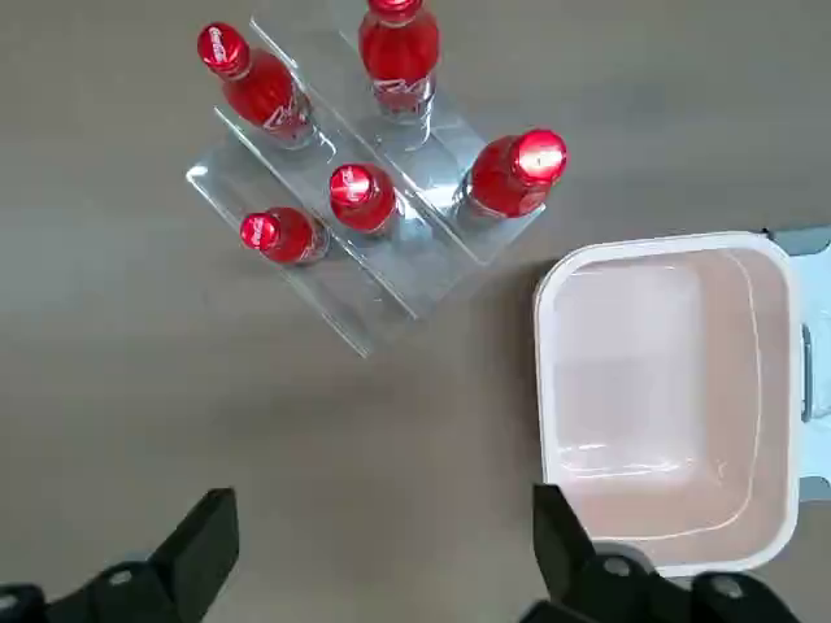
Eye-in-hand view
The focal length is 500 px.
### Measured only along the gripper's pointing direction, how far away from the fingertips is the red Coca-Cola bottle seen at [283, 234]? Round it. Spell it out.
Twenty-five centimetres.

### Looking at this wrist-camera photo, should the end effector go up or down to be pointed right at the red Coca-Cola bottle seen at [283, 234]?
Up.

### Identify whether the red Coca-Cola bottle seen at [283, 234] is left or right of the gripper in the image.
Left.

